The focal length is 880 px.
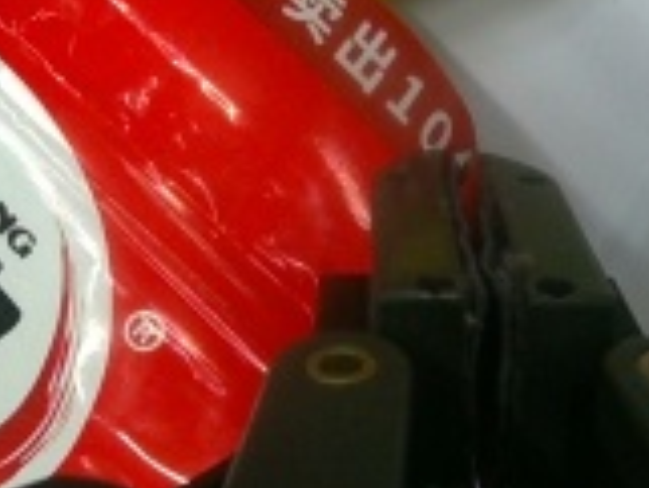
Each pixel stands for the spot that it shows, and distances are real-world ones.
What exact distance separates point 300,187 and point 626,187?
0.196 ft

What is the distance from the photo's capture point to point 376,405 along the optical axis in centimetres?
6.7

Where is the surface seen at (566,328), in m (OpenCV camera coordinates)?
(0.020, 0.007, 0.074)

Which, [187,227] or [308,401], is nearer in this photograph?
[308,401]

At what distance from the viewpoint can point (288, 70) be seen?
10.7 centimetres

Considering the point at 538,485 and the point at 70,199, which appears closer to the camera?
the point at 538,485

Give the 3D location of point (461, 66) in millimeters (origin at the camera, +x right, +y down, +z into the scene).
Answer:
(22, -28, 137)

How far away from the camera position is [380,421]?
2.58 inches

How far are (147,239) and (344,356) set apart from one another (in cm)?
4.7

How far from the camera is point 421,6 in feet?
0.46

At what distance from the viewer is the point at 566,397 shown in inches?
2.95

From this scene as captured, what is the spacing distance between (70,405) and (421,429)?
0.05 meters

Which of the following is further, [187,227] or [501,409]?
[187,227]

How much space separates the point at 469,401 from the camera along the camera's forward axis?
79 millimetres

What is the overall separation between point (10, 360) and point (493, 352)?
6.5 cm

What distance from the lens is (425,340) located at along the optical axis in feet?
0.25

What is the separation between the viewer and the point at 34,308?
0.11 metres

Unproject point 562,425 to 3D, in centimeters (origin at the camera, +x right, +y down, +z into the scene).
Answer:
(2.1, 1.6, 7.6)

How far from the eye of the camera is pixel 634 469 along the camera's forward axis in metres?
0.06

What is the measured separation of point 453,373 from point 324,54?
42 mm

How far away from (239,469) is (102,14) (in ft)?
0.24
